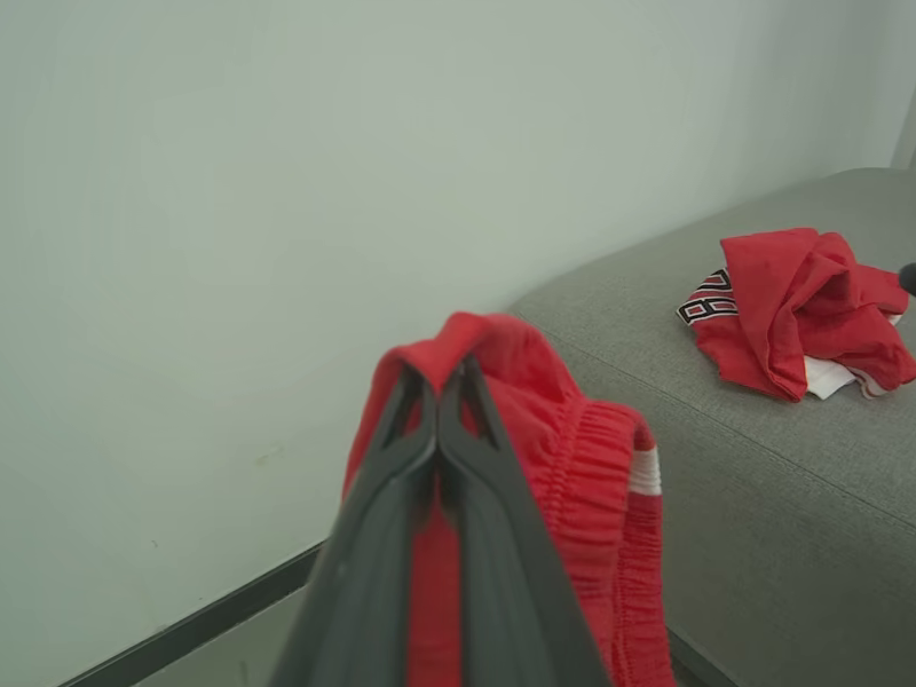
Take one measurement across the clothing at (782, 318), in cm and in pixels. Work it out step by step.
True size ≈ 18.7 cm
Edges: (695, 331), (906, 302)
Size in pixels = √((906 - 695)² + (331 - 302)²) = 213 px
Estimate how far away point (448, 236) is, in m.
0.617
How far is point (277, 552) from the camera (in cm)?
65.3
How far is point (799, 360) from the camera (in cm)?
44.2
